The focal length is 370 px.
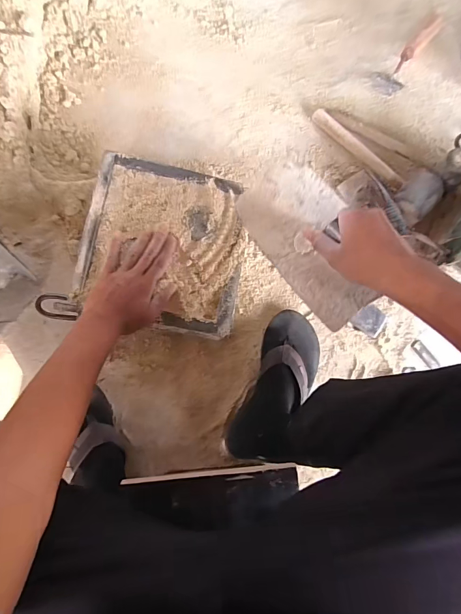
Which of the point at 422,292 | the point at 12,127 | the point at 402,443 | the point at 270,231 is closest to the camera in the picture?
the point at 422,292

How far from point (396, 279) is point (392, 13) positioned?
2.387 ft

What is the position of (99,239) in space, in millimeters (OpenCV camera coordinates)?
(-193, -99, 543)

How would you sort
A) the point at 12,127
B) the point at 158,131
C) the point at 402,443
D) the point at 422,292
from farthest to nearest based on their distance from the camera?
the point at 158,131 → the point at 12,127 → the point at 402,443 → the point at 422,292

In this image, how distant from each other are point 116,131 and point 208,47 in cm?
24.7

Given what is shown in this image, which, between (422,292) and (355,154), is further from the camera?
(355,154)

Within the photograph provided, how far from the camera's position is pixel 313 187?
51.5 cm

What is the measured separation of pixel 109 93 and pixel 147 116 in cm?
8.0

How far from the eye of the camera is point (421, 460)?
0.369 metres

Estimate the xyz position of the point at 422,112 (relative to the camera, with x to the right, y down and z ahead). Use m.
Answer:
(0.394, -0.397, 0.767)

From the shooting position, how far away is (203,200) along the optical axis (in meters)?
0.568

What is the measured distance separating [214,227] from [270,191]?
0.348 ft

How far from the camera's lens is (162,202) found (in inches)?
21.98

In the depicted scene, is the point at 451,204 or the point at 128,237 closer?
the point at 128,237

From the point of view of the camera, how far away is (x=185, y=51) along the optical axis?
71.7 cm

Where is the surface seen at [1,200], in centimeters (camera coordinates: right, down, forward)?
(-38.4, -17.8, 62.0)

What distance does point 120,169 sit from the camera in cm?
55.5

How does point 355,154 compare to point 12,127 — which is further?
point 355,154

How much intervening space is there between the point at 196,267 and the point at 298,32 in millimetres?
575

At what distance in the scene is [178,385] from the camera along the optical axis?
25.99 inches

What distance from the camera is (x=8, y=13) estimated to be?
0.599 meters

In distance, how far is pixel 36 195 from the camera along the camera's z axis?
0.628 metres

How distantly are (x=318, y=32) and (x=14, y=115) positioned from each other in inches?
24.03
